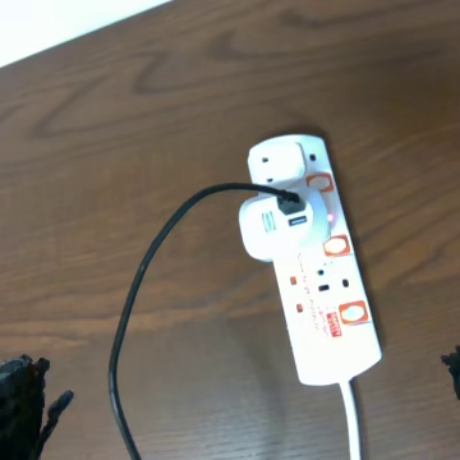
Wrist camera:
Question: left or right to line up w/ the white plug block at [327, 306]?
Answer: right

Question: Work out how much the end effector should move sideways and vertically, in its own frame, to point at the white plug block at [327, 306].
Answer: 7.3 centimeters right; 12.1 centimeters down

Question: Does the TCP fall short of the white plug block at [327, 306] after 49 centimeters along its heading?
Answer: no

